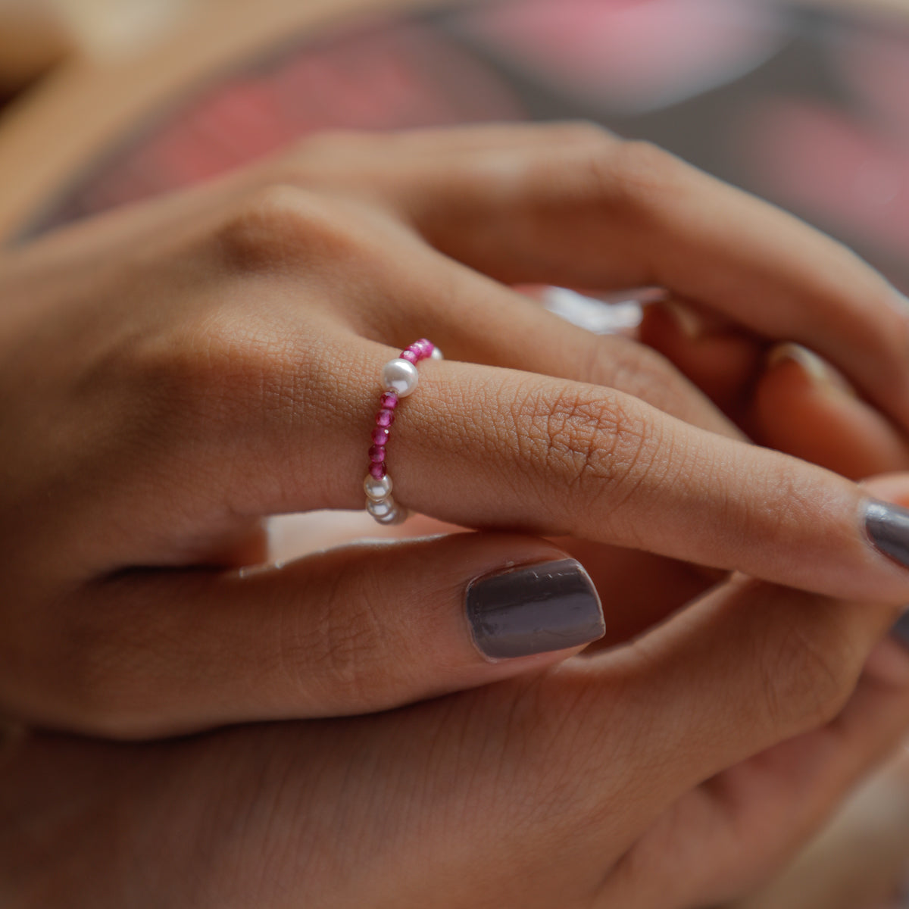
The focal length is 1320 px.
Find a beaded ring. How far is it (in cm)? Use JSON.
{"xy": [381, 431], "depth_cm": 13.9}
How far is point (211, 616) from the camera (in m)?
0.15
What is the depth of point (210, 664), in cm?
14.9
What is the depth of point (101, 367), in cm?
15.5
